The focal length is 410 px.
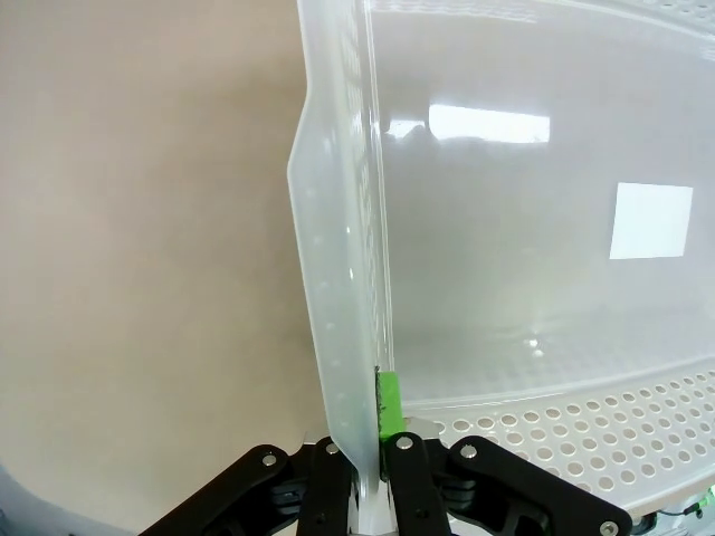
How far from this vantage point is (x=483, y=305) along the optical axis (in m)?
0.17

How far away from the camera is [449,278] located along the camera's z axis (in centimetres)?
16.4

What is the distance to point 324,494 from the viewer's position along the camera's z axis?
0.09 meters

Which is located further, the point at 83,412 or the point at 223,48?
the point at 83,412

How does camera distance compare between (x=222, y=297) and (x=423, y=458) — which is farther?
(x=222, y=297)

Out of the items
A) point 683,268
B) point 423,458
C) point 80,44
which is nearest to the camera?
point 423,458

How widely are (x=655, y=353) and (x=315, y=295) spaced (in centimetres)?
20.6

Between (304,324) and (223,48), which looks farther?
(304,324)

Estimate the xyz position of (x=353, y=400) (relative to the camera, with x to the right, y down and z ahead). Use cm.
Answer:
(-0.1, 3.0, 9.3)

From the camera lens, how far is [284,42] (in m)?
0.13

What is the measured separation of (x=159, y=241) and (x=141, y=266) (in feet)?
0.06

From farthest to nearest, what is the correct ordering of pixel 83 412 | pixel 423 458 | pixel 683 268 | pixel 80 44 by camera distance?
pixel 83 412 → pixel 683 268 → pixel 80 44 → pixel 423 458

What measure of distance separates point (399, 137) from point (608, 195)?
3.71 inches

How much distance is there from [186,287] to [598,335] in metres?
0.20

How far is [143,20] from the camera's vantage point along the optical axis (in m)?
0.13

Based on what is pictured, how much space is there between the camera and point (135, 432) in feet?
0.68

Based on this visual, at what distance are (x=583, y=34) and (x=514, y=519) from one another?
172mm

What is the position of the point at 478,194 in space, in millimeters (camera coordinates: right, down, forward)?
(48, -31, 151)

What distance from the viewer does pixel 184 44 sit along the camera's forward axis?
0.438ft

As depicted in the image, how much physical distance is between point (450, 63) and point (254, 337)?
0.14 m

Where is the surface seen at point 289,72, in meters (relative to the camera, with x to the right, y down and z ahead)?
(-0.025, -0.076, 0.138)

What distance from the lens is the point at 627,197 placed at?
0.15m

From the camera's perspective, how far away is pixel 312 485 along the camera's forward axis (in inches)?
3.46
